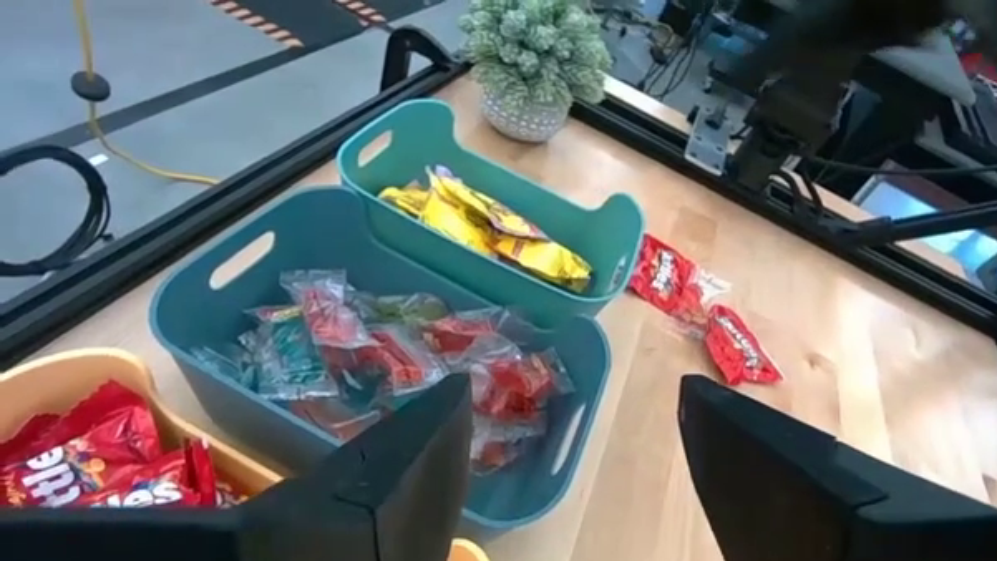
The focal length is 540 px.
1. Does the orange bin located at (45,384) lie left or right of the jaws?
left
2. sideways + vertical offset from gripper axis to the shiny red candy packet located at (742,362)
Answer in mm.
right: 160 mm; down: 141 mm
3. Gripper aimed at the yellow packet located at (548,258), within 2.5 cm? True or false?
false
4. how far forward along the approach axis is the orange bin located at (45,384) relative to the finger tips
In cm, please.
8.3 cm
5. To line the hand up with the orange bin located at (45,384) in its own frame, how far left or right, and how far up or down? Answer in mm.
left: 197 mm; down: 42 mm
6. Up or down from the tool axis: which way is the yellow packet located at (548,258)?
down
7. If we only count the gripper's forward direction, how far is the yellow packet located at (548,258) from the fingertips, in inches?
11.7 in
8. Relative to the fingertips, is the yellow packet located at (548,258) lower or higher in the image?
higher
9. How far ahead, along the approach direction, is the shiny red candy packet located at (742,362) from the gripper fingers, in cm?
30.4 cm
